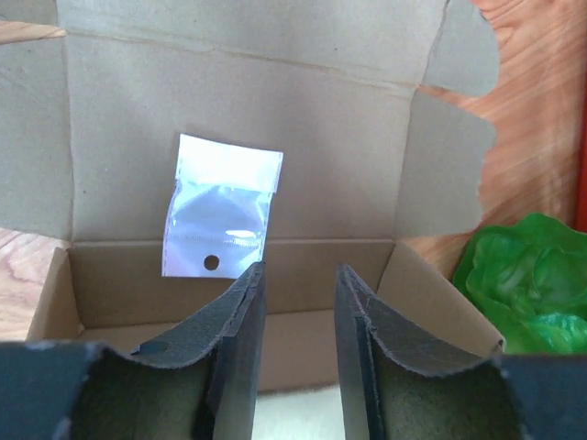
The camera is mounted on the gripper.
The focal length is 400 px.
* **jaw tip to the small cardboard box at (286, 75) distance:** 0.102 metres
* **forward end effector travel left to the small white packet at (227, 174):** 0.062 metres
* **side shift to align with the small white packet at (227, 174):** left: 0.037 metres
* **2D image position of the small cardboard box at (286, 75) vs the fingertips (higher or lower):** higher
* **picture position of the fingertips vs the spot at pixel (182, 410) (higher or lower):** higher
